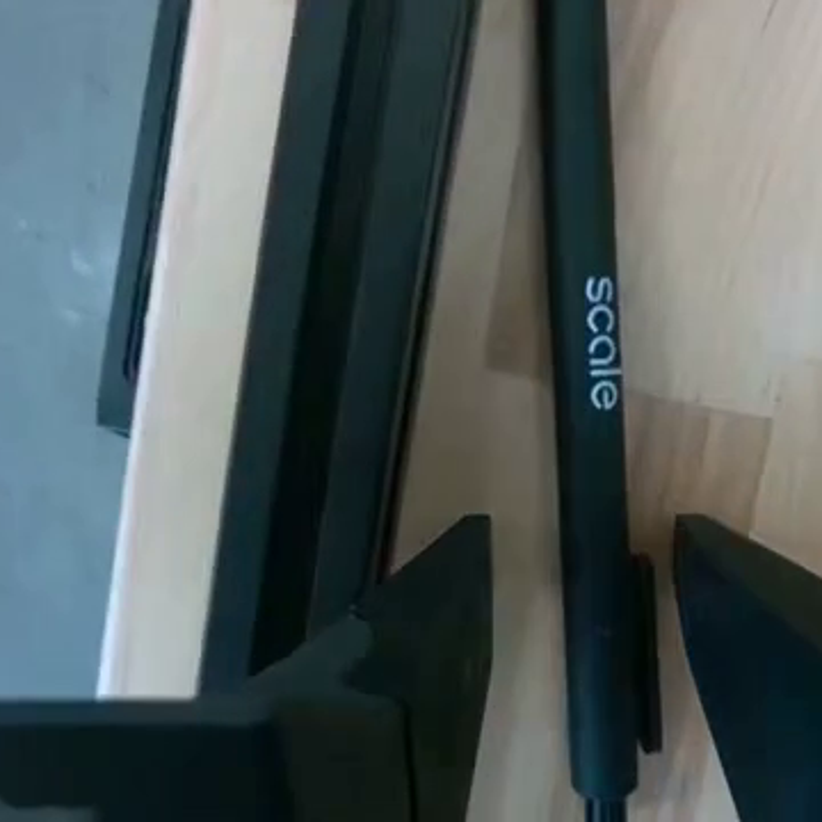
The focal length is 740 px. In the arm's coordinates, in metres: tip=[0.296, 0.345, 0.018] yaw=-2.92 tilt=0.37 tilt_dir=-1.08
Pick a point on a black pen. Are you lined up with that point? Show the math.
Black pen: at (606, 574)
Going straight down, the gripper lands at: (585, 549)
Error right in the picture ≈ 0.002 m
Error up in the picture ≈ -0.003 m
Picture right, in the arm's axes = (cos(yaw), sin(yaw)) = (cos(-2.92), sin(-2.92)) = (-0.976, -0.220)
Picture up, in the arm's axes = (-sin(yaw), cos(yaw)) = (0.220, -0.976)
Move = error right × picture right + error up × picture up = 0.002 × (-0.976, -0.220) + (-0.003) × (0.220, -0.976) = (-0.003, 0.002) m
Target = tip + move = (0.296, 0.345) + (-0.003, 0.002) = (0.293, 0.347) m
Length of the move = √((-0.003)² + 0.002²) = 0.004 m
Lined up (within 0.02 m)? 0.004 < 0.02, so yes
